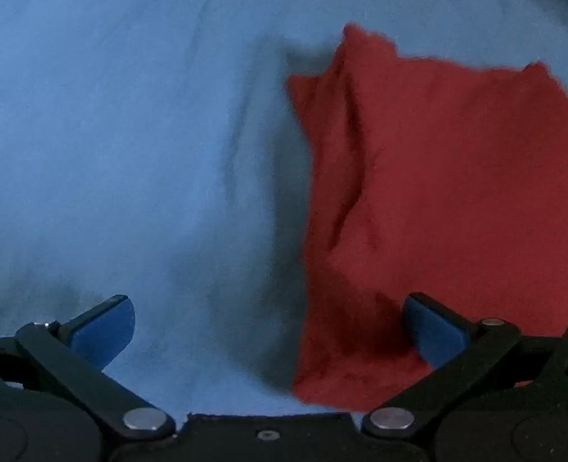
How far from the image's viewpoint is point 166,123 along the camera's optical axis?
8.80 inches

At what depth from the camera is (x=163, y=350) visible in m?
0.149

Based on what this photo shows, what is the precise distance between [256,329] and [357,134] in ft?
0.397

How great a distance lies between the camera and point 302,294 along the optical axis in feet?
0.572

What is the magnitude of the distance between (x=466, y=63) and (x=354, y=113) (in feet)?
0.580

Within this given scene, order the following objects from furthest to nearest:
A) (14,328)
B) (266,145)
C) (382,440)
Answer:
(266,145)
(14,328)
(382,440)

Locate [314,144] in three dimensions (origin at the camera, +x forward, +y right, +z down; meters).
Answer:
(0.225, 0.017, -0.048)

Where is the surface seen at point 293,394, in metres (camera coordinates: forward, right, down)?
(0.145, 0.004, 0.061)

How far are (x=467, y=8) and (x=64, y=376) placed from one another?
0.544 m

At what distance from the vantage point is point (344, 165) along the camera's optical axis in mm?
208

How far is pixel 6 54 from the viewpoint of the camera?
0.238 m

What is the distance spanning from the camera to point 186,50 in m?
0.272

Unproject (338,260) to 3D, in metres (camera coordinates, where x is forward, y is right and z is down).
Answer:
(0.171, 0.022, 0.012)

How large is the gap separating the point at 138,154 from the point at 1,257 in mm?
90

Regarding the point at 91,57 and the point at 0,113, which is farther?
the point at 91,57

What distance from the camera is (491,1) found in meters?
0.475

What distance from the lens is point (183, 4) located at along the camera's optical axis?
31.7 cm

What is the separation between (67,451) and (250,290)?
124 mm

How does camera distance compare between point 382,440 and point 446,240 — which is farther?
point 446,240

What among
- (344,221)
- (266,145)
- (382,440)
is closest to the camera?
(382,440)

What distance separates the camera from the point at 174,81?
248mm

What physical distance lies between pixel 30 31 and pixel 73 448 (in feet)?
1.102
